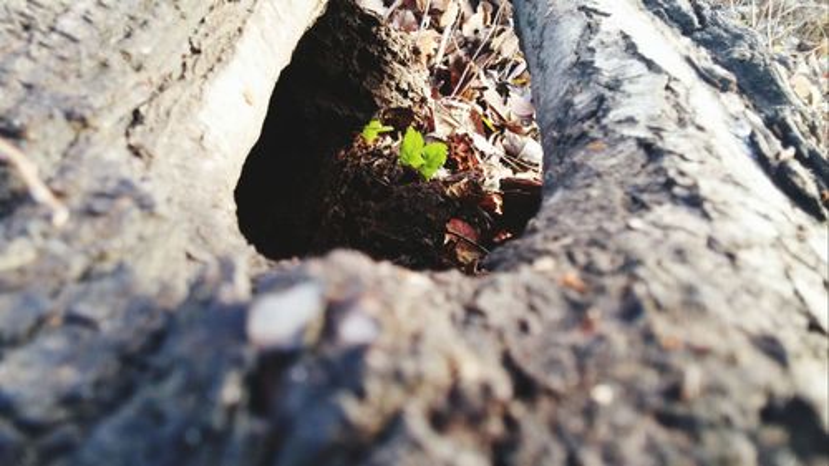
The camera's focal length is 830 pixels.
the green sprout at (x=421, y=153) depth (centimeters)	44
